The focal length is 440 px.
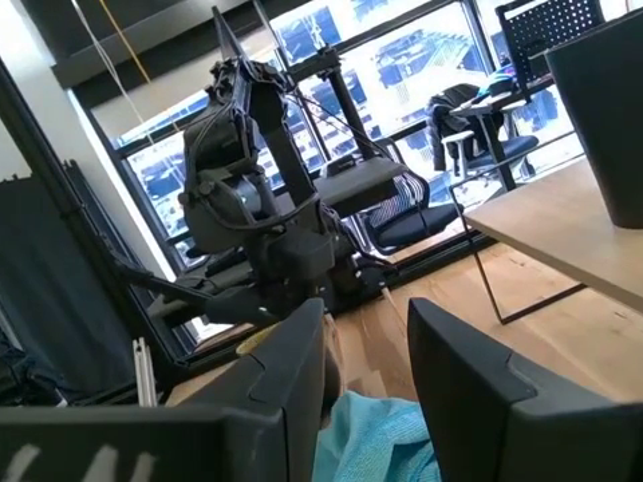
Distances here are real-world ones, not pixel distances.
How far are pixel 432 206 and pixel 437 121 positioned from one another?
2.963 ft

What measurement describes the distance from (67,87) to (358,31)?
2.32 meters

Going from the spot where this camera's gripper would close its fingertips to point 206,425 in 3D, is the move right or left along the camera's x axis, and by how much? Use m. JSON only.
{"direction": "left", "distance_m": 0.022}

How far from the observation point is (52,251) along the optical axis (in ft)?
10.05

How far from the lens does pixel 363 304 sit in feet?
2.48

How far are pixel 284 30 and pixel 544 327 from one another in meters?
3.45

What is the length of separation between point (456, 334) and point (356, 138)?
4.845 feet

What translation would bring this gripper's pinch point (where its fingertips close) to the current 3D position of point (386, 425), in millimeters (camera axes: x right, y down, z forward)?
(38, 126, 231)

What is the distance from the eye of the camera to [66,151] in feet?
11.30

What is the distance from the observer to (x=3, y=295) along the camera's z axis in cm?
278.6

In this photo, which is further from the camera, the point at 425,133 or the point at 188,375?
the point at 425,133

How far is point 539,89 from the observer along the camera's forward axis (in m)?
2.21

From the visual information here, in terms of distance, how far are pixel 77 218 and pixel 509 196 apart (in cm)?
64.1

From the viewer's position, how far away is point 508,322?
0.52m

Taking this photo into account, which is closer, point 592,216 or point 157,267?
point 592,216

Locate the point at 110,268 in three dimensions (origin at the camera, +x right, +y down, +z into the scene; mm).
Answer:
(-349, 46, 724)

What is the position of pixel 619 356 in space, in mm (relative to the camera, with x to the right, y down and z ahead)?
(272, 106, 389)

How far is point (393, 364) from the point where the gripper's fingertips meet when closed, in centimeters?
46.0

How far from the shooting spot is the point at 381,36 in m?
3.42

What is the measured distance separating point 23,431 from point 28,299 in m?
3.43

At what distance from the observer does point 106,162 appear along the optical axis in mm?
3499

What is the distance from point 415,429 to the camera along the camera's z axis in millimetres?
336

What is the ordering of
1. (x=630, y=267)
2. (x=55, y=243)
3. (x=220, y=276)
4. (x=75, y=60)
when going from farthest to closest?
(x=75, y=60), (x=55, y=243), (x=220, y=276), (x=630, y=267)

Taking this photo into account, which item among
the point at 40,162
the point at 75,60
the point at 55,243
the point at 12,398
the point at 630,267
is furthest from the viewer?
the point at 75,60

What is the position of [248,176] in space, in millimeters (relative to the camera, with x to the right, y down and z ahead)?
(-75, -67, 451)

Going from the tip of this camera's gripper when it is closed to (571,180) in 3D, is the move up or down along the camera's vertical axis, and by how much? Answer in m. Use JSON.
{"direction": "up", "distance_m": 0.080}

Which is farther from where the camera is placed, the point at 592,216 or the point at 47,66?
the point at 47,66
